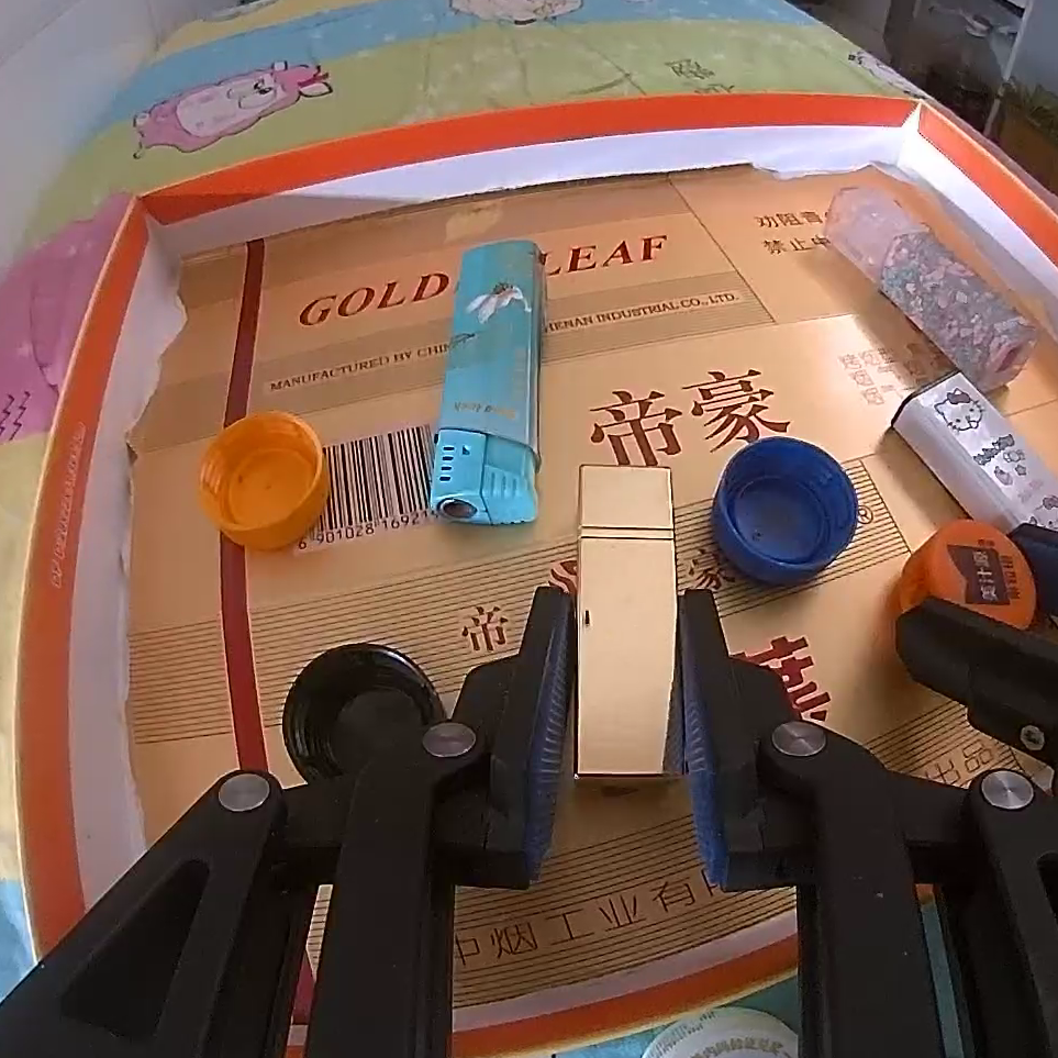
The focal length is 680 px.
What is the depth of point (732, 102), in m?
0.22
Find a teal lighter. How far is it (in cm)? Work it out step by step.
Pixel: (490, 385)
Edges: (443, 380), (538, 384)
Size in pixels = √((538 − 443)² + (384 − 380)²) = 95 px
Physical size ≈ 2.2 cm
Depth = focal length × physical size / size in pixels = 680 × 2.2 / 95 = 15.7 cm
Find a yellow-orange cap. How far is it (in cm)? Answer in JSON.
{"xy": [264, 477], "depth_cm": 13.4}
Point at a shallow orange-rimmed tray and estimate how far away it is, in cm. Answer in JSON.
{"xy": [529, 121], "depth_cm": 20.5}
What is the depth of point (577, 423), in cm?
16.0
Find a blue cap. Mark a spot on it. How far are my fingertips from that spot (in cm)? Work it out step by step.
Where the fingertips would meet: pixel (624, 609), depth ≈ 13.1 cm
Blue cap: pixel (783, 510), depth ≈ 14.3 cm
Ahead = object depth − fingertip depth = 14.3 − 13.1 = 1.2 cm
Right of the fingertips ≈ 3.4 cm
Down from the fingertips ≈ -1.8 cm
Straight-line distance = √(ahead² + right² + down²) = √(1.2² + 3.4² + (-1.8)²) = 4.0 cm
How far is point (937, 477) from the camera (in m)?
0.16
